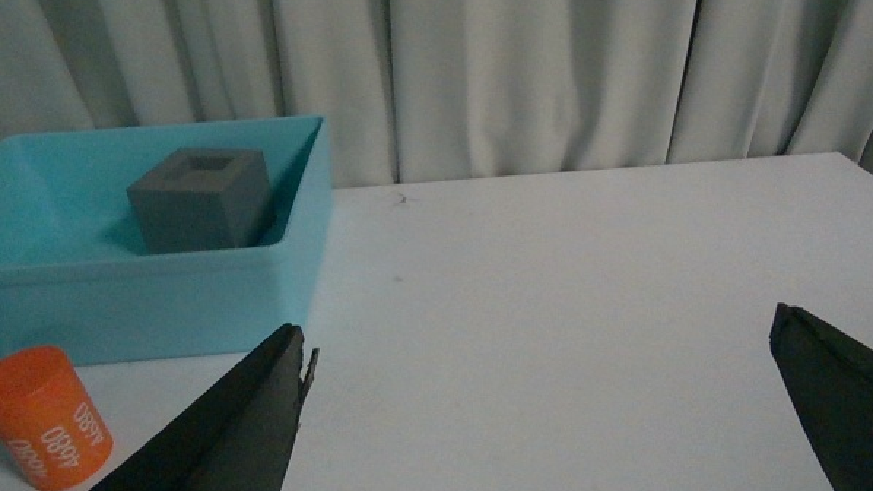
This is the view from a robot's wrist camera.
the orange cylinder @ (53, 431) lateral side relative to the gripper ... left
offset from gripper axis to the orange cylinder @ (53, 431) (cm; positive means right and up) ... [-25.6, -22.3]
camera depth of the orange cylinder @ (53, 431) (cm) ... 34.4
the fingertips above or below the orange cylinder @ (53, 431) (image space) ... above
